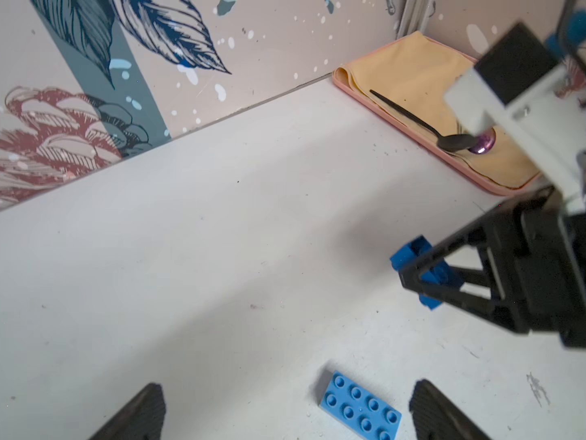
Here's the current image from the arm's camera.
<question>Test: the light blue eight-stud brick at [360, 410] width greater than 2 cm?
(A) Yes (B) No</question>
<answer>A</answer>
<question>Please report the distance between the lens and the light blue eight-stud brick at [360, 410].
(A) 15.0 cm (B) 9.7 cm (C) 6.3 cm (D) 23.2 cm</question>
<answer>D</answer>
